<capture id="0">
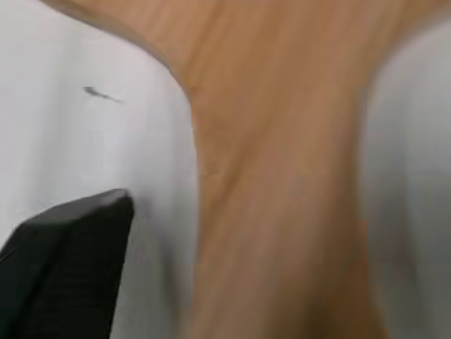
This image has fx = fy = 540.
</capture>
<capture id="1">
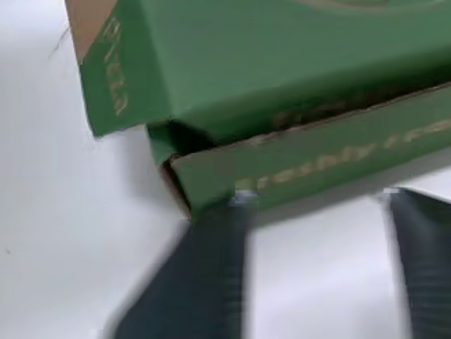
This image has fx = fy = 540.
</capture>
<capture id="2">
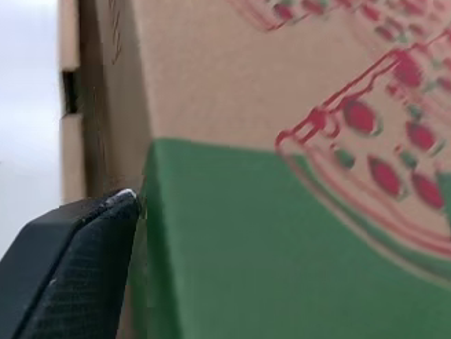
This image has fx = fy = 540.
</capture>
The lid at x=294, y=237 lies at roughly 9.7 cm from the camera.
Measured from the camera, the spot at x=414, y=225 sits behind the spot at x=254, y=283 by 2.3 cm.
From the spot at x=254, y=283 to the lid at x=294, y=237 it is 1.3 cm.
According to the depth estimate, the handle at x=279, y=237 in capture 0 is 9.2 cm from the camera.
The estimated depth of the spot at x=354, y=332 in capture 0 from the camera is 8.7 cm.
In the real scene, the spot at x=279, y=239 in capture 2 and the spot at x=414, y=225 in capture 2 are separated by 3.4 cm, point to point.
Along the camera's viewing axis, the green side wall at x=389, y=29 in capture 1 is 12.5 cm out.
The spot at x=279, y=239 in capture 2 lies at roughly 9.5 cm from the camera.
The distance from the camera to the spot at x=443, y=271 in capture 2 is 10.6 cm.
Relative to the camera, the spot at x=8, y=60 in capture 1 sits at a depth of 23.2 cm.
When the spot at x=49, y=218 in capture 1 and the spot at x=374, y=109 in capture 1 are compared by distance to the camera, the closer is the spot at x=374, y=109 in capture 1.
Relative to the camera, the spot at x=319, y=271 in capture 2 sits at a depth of 9.5 cm.
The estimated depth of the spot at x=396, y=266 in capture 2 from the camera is 10.2 cm.
